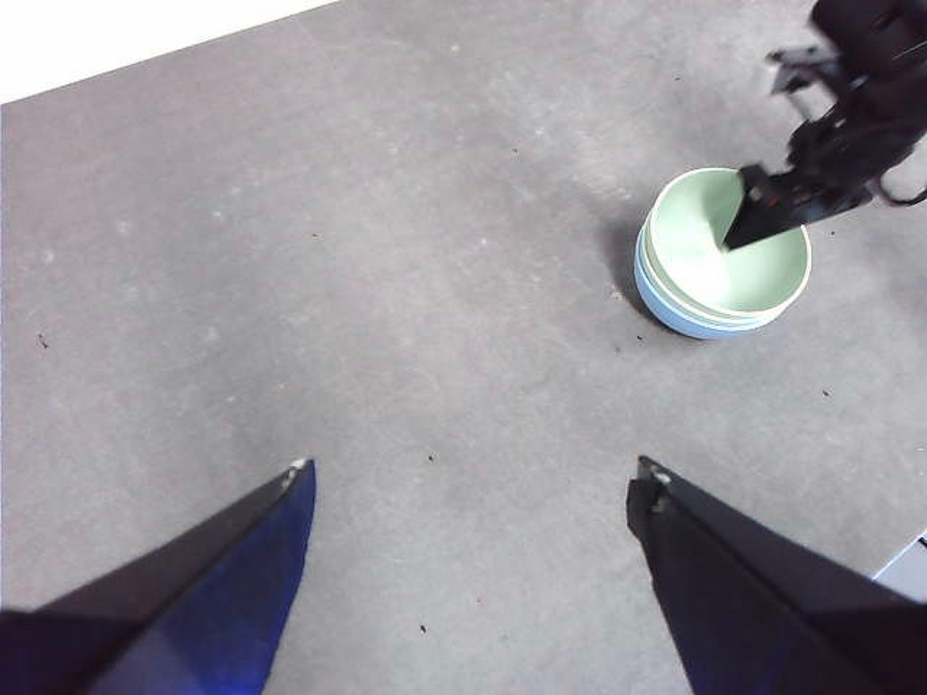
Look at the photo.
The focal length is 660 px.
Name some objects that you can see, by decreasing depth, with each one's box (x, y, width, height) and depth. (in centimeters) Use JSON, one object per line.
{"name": "light green bowl", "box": [645, 168, 166, 151], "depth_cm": 58.1}
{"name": "blue bowl", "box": [634, 236, 128, 103], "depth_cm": 56.1}
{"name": "light green bowl", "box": [640, 226, 141, 100], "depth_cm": 54.0}

